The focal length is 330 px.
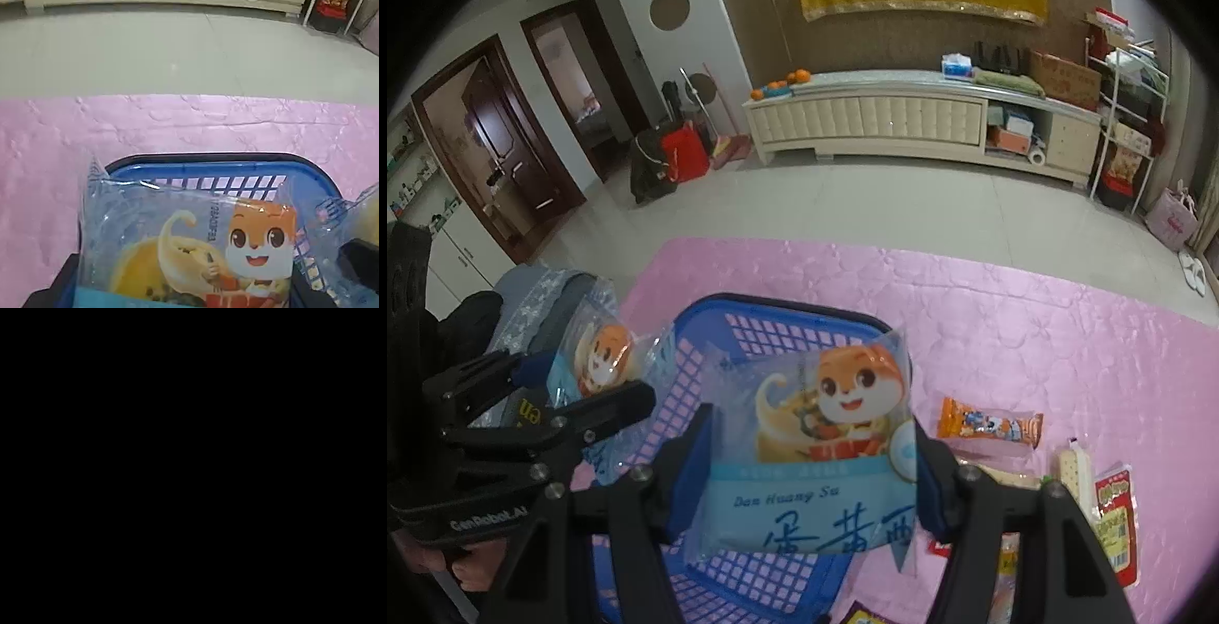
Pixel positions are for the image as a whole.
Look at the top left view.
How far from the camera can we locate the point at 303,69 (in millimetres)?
1343

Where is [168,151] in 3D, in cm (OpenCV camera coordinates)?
(-2.4, -0.3, 37.9)

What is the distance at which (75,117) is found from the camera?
15.29 inches

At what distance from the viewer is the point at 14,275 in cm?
25.9

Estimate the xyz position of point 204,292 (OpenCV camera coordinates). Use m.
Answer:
(0.005, 0.040, 0.089)

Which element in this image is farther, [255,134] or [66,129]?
[255,134]

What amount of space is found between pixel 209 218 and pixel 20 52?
1301mm

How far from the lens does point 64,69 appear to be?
1099 millimetres

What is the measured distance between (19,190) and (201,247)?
0.289 metres

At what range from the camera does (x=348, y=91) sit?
4.330ft

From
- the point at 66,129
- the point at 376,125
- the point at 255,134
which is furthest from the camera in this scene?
the point at 376,125

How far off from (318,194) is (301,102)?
0.298 m

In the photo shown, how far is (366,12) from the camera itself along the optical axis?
154.0 centimetres

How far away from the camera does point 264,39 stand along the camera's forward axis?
4.692 ft

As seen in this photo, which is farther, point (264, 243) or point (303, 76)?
point (303, 76)

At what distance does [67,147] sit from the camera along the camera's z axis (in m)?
0.360

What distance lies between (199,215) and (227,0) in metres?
1.591
